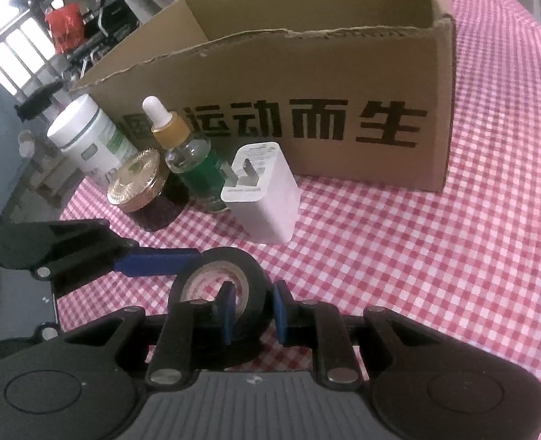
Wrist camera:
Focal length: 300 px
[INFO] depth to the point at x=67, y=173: 131.2 cm
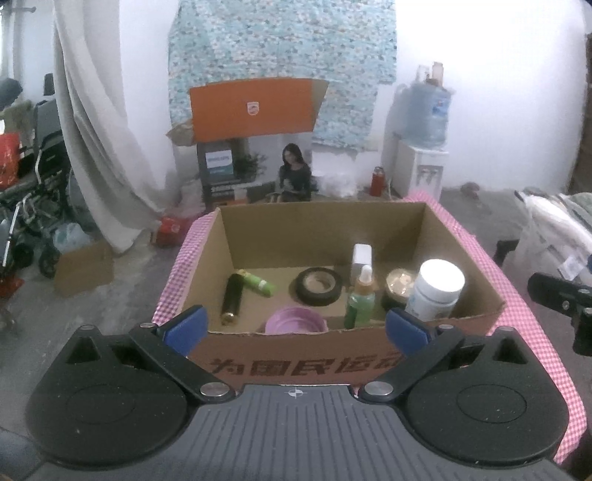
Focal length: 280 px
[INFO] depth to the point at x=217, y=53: 128.4 cm
